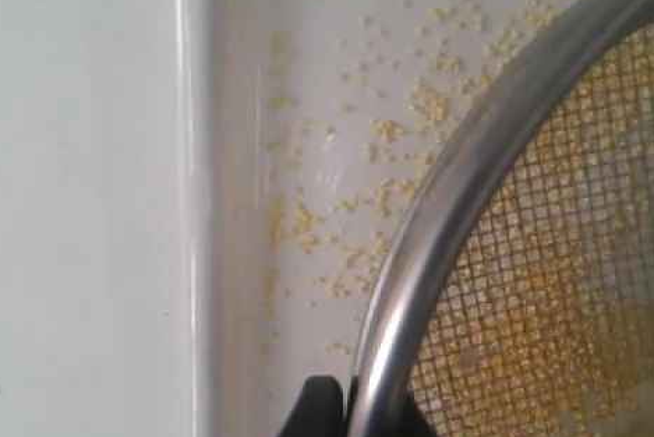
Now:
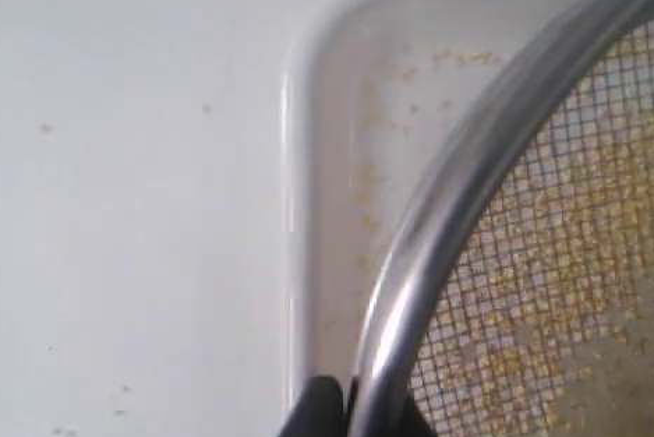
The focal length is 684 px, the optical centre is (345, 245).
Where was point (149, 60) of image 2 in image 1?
out of view
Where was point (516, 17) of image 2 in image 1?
out of view
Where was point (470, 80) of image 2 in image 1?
out of view
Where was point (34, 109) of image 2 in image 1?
out of view
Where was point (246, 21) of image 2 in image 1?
out of view
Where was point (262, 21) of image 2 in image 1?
out of view
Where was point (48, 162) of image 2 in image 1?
out of view
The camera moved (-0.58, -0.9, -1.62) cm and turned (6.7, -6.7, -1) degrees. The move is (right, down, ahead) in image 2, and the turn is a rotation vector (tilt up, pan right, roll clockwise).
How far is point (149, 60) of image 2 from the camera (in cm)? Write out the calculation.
In image 1: out of view, so can't triangulate
Depth ≈ 16.9 cm
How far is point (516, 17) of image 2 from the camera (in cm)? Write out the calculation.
In image 1: out of view, so can't triangulate
Depth ≈ 16.9 cm
